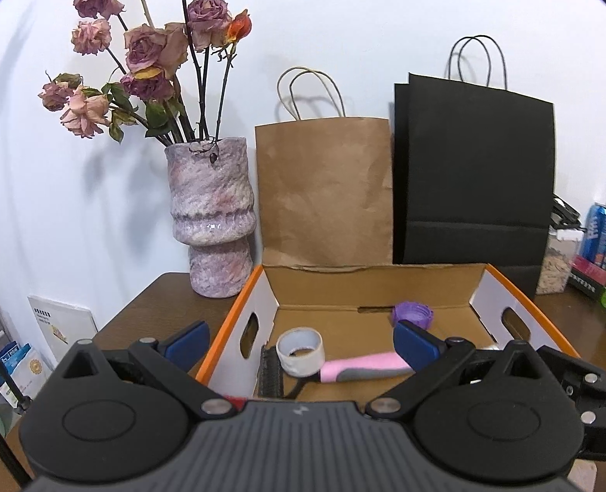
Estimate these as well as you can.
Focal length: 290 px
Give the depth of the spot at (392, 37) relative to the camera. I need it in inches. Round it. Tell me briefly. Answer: The camera is separated from the spot at (392, 37) by 15in.
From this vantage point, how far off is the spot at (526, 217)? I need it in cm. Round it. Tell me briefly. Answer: The z-distance from the camera to the spot at (526, 217) is 34cm.
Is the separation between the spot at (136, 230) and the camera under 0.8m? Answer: yes
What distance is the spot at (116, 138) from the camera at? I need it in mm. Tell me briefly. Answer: In camera coordinates, the spot at (116, 138) has a depth of 327mm.
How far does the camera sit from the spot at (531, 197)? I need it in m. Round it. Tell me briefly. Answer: In this image, the depth of the spot at (531, 197) is roughly 0.33m.
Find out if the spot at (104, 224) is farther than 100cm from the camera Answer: no
